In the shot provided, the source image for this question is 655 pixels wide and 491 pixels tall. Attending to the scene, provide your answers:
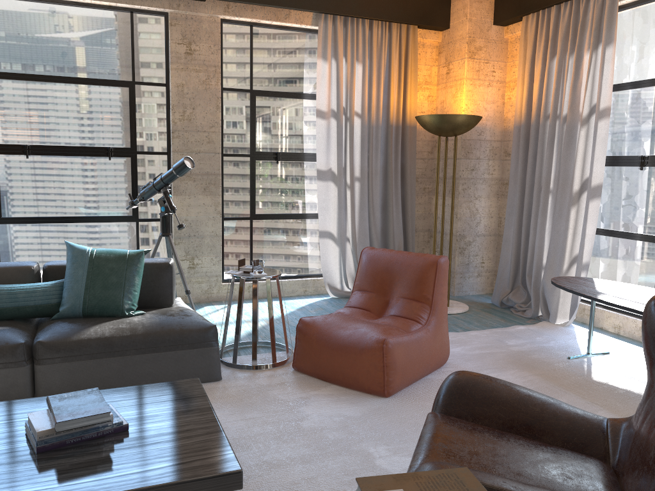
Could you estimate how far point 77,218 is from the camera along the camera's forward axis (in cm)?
511

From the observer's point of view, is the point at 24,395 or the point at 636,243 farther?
the point at 636,243

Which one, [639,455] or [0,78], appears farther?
[0,78]

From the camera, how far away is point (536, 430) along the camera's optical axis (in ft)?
6.60

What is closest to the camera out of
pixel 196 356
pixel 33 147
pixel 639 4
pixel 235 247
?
pixel 196 356

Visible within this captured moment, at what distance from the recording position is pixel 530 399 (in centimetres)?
208

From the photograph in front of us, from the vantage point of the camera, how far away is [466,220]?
597 centimetres

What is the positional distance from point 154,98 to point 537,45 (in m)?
3.57

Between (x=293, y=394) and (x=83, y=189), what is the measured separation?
3001 millimetres

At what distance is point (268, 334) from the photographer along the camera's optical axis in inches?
179

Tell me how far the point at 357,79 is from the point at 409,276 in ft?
8.85

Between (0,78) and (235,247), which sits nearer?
(0,78)

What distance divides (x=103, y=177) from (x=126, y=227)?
49 centimetres

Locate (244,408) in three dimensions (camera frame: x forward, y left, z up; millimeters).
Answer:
(3122, 456, -900)

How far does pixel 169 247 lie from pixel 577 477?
12.6ft

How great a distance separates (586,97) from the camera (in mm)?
4678

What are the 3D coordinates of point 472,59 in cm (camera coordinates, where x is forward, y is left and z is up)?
(573, -146, 188)

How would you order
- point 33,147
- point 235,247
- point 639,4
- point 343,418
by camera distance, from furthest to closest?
point 235,247 → point 33,147 → point 639,4 → point 343,418

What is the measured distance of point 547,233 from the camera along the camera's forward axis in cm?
509

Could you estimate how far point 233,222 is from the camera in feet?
18.5

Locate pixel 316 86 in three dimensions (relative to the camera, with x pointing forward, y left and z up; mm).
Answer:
(5589, 104, 1566)

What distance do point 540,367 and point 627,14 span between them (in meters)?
3.00

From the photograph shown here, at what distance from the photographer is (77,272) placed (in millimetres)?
3513
